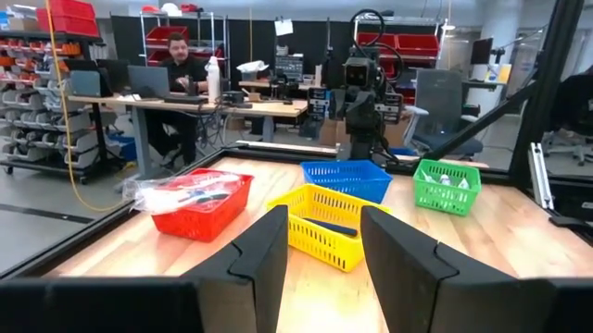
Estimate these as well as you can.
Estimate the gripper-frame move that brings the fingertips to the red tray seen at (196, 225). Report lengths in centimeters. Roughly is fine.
left by 15, down by 16, forward by 27
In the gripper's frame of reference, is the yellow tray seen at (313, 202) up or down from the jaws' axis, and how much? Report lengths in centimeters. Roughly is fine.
down by 17
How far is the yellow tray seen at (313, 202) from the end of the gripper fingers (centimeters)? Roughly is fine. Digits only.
39
